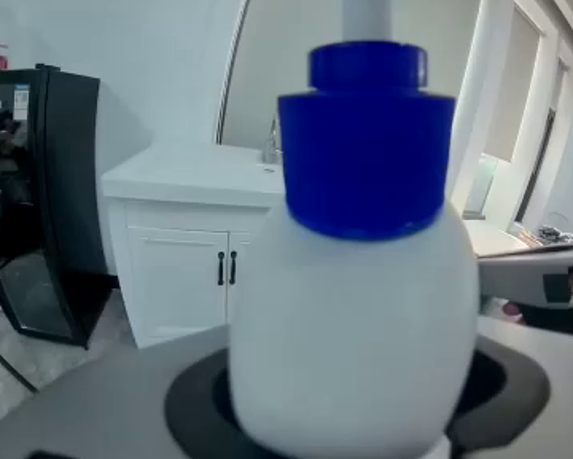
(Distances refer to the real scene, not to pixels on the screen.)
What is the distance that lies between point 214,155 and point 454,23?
5.847ft

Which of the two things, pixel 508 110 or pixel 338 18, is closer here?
pixel 338 18

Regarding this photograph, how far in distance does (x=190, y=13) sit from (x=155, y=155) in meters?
0.596

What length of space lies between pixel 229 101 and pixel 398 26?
109.0 cm

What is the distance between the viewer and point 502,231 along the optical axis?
1.692m

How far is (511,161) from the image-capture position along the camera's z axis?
159.2cm

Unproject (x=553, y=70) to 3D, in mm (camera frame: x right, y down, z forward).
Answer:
(2368, -1425, 1003)

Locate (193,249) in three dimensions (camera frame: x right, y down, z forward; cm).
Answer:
(-27.3, 6.1, 72.8)

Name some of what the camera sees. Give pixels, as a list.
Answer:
- white pump bottle [350,324]

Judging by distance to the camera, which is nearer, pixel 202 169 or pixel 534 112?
pixel 202 169

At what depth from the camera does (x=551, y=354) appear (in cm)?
4.1

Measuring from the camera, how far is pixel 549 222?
1.867 m

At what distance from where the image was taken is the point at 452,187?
1.407 metres

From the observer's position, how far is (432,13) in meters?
0.967

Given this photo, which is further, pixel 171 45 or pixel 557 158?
pixel 557 158

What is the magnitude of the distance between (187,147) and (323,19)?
3.036 ft

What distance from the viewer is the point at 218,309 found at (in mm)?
844

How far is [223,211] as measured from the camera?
2.276ft
